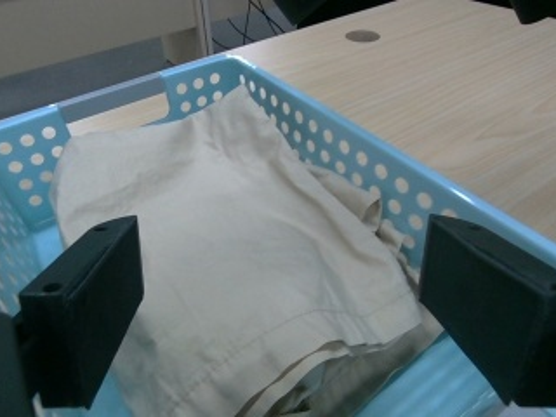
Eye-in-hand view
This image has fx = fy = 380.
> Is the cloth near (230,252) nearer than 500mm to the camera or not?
Yes.
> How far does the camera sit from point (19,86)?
Approx. 2020mm.
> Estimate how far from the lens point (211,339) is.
Approx. 156mm.
